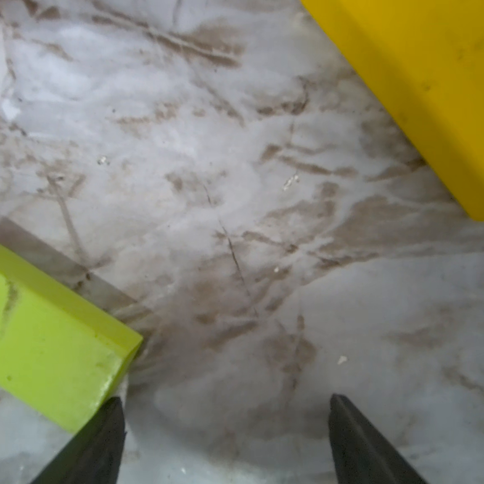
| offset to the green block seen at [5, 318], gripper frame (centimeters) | left 6, up 4, forward 0 |
